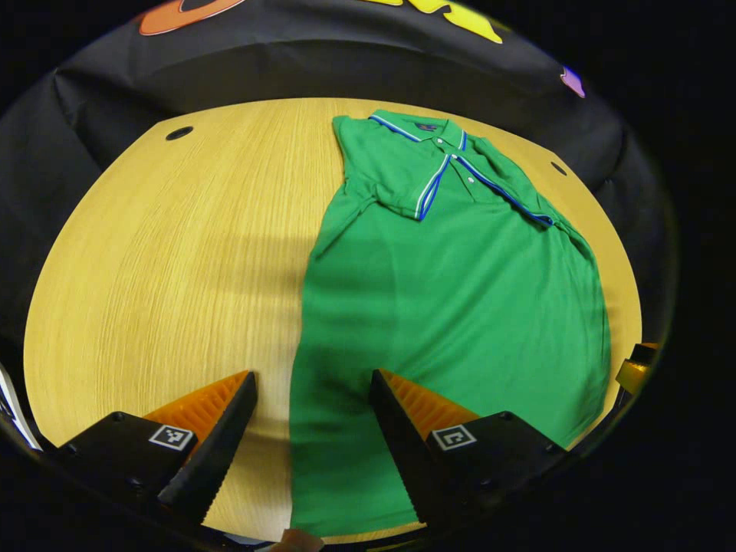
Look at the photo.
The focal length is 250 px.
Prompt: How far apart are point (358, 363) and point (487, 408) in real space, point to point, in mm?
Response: 106 millimetres

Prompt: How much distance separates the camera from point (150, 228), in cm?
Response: 16.5 centimetres

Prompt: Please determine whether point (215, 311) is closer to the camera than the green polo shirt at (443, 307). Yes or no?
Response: Yes

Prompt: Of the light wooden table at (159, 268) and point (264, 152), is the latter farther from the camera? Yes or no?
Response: Yes

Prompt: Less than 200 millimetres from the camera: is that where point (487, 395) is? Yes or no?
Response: Yes

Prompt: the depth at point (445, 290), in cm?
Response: 17.9 centimetres

